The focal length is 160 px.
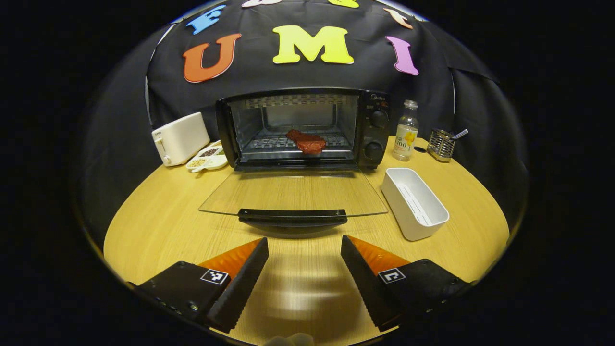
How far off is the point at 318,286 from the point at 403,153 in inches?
15.49

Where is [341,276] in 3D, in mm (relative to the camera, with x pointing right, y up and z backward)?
(43, -134, -141)

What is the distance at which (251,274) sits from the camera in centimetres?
8.9

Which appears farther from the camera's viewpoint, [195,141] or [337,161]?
[195,141]

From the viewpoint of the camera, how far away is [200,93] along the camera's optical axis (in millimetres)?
459

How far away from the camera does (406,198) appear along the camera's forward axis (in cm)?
23.3

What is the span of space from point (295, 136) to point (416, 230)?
1.026 ft

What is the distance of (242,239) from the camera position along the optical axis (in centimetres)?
19.2

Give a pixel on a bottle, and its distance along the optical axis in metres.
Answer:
[405,130], 0.315 metres

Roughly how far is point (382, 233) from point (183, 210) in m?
0.367

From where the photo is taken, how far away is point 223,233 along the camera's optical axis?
20.0 cm

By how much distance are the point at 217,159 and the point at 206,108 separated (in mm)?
362

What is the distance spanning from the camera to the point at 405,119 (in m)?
0.307

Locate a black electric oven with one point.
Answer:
[302, 127]

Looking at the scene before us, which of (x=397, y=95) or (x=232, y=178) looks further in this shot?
(x=397, y=95)

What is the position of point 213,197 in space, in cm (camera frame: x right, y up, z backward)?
(-19.1, -4.8, -27.3)

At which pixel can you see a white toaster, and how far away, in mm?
[179,138], 355 mm

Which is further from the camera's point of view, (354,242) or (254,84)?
(254,84)

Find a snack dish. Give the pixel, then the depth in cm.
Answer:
(207, 158), 39.0 cm

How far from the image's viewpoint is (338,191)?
0.278 metres

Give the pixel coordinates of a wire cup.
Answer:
[441,143]

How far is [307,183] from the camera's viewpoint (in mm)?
302

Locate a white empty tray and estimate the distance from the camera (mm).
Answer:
[414,203], 220 mm
